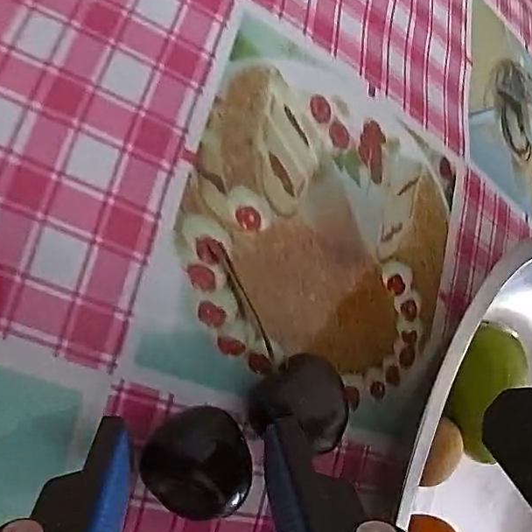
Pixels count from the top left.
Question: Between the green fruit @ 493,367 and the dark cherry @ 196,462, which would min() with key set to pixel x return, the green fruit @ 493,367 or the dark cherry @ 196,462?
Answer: The dark cherry.

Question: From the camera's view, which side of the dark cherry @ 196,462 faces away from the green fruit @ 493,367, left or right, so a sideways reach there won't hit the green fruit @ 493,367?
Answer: Left.

